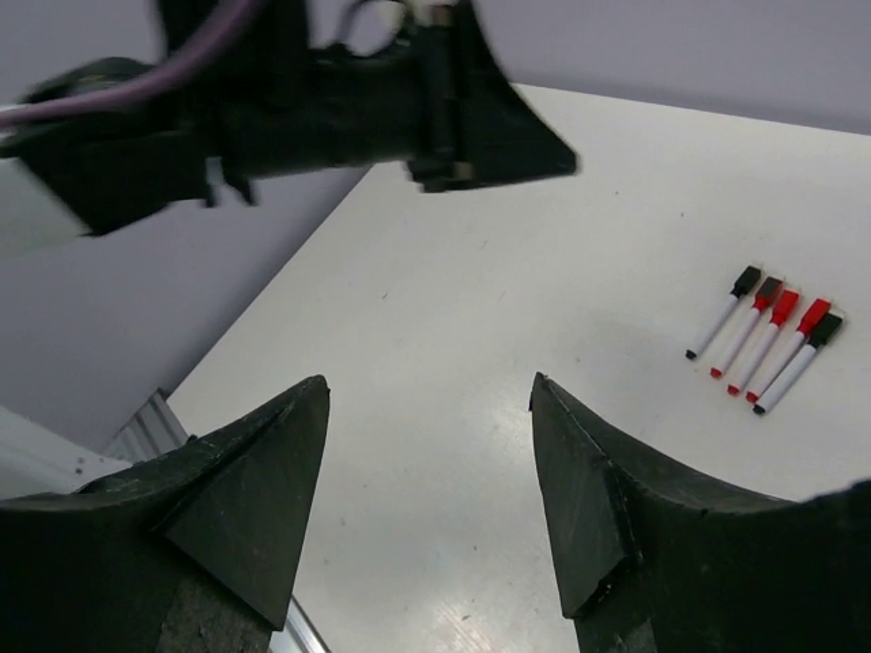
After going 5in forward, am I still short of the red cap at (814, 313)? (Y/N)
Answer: Y
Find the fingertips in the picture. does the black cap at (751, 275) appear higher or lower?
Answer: In the picture, the black cap at (751, 275) appears higher than the fingertips.
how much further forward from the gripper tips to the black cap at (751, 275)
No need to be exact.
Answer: Still 10in.
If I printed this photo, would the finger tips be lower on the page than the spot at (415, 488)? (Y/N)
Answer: N.
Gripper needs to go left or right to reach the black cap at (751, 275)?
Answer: That's right.
